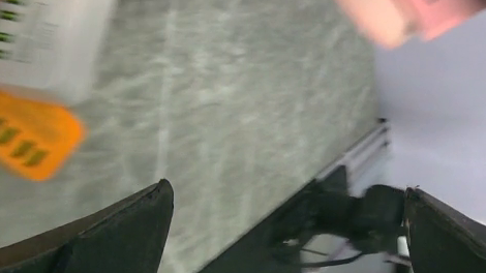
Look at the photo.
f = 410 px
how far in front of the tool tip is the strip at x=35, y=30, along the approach Approx. 108 millimetres.
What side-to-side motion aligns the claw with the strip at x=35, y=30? 144 millimetres left.
